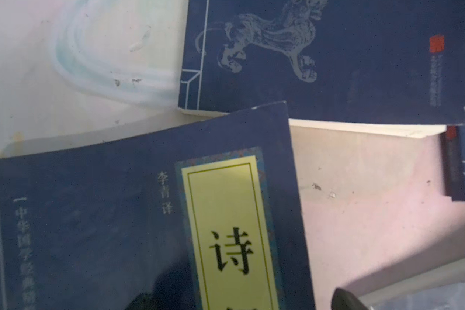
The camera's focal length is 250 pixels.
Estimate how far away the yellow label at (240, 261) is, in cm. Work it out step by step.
True size ~ 2.7 cm
Endpoints: (196, 269), (271, 257)
Size in the image = sqrt((271 - 196)**2 + (269 - 257)**2) = 76 px
Depth = focal length * true size / size in the image = 250 * 2.7 / 76 = 8.9 cm
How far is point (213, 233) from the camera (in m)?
0.09
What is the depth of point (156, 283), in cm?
9.2
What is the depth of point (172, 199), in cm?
9.2
